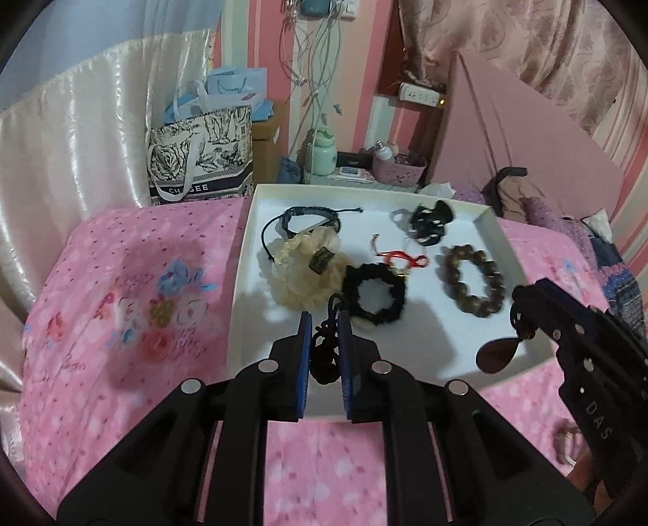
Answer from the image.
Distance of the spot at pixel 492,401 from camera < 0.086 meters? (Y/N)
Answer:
N
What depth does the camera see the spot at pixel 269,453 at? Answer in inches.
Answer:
5.7 inches
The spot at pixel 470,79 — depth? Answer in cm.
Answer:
57.0 centimeters
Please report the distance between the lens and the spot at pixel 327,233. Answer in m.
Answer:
0.251 meters
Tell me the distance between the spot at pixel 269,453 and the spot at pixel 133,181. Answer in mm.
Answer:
424 millimeters
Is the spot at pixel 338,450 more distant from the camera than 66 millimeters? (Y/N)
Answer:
Y
